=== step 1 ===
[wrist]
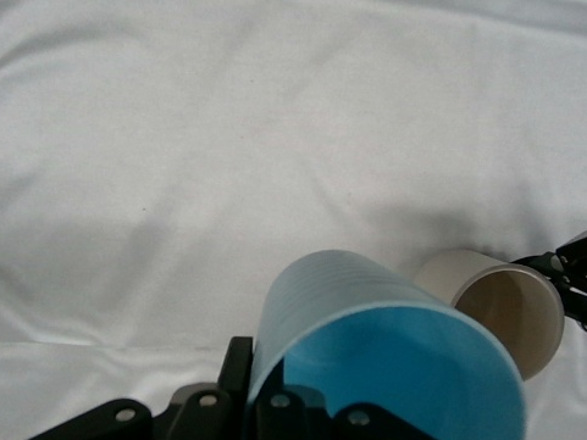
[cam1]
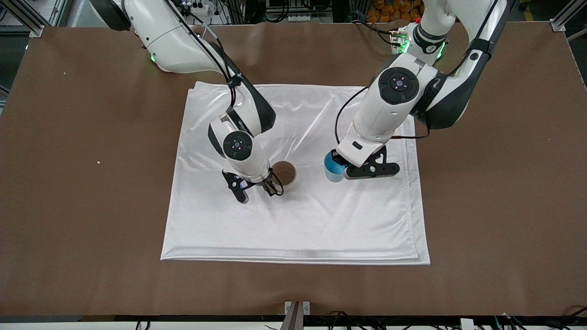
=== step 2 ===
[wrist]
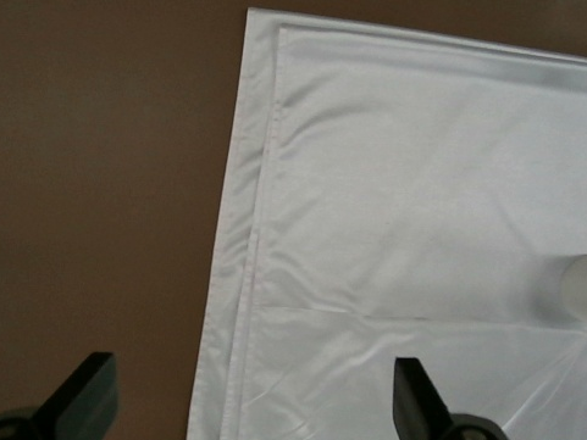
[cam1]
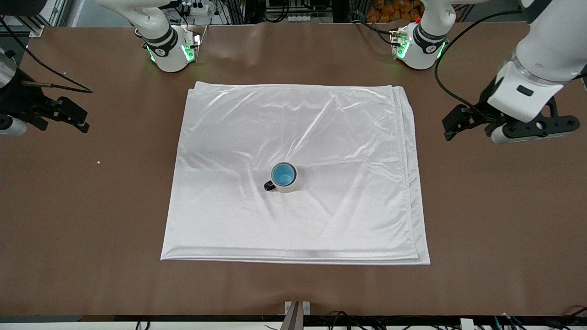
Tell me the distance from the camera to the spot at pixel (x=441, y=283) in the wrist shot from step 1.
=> 38.3 centimetres
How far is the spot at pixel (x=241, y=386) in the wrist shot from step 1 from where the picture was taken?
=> 13.1 centimetres
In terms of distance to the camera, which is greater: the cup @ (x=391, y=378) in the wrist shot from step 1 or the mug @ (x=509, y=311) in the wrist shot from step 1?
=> the mug
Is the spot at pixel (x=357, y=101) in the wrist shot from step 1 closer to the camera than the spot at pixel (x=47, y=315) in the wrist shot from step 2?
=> yes
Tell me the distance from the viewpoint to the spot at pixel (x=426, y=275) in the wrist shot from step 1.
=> 41.3 centimetres
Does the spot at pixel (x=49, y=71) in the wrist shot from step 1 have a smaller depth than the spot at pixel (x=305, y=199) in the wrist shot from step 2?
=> yes
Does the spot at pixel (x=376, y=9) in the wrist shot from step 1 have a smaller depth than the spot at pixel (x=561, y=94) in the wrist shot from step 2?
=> yes
